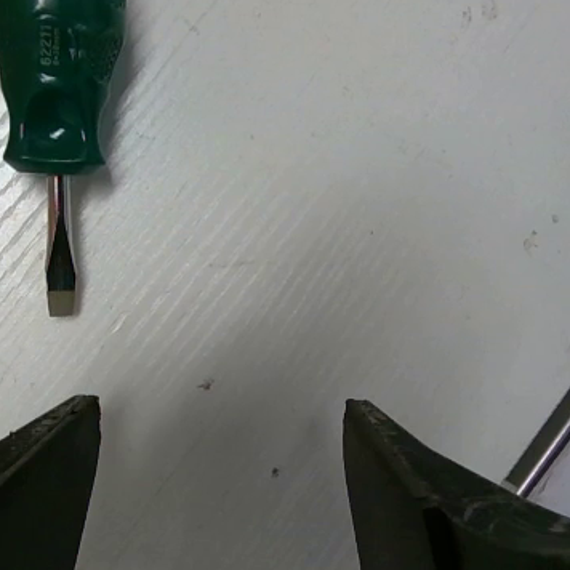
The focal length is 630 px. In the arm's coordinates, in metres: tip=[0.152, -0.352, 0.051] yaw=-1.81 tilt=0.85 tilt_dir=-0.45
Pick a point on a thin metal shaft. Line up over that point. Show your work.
Thin metal shaft: pixel (58, 208)
Spot straight below the gripper: (196, 392)
Gap right in the image ~ -0.037 m
Gap up in the image ~ 0.051 m
Image right, in the arm's axes = (cos(yaw), sin(yaw)) = (cos(-1.81), sin(-1.81)) = (-0.237, -0.972)
Image up, in the arm's axes = (-sin(yaw), cos(yaw)) = (0.972, -0.237)
Move = gap right * image right + gap up * image up = -0.037 * (-0.237, -0.972) + 0.051 * (0.972, -0.237) = (0.058, 0.024) m
Goal = tip + move = (0.152, -0.352) + (0.058, 0.024) = (0.210, -0.328) m
Distance to move = sqrt(0.058**2 + 0.024**2) = 0.063 m
Lined up to begin with (within 0.02 m)? 0.063 >= 0.02, so no
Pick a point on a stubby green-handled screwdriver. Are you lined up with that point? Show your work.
Stubby green-handled screwdriver: pixel (52, 7)
Spot straight below the gripper: (196, 392)
Gap right in the image ~ -0.037 m
Gap up in the image ~ 0.093 m
Image right, in the arm's axes = (cos(yaw), sin(yaw)) = (cos(-1.81), sin(-1.81)) = (-0.237, -0.972)
Image up, in the arm's axes = (-sin(yaw), cos(yaw)) = (0.972, -0.237)
Move = gap right * image right + gap up * image up = -0.037 * (-0.237, -0.972) + 0.093 * (0.972, -0.237) = (0.099, 0.014) m
Goal = tip + move = (0.152, -0.352) + (0.099, 0.014) = (0.251, -0.338) m
Distance to move = sqrt(0.099**2 + 0.014**2) = 0.100 m
Lined up (within 0.02 m)? 0.100 >= 0.02, so no
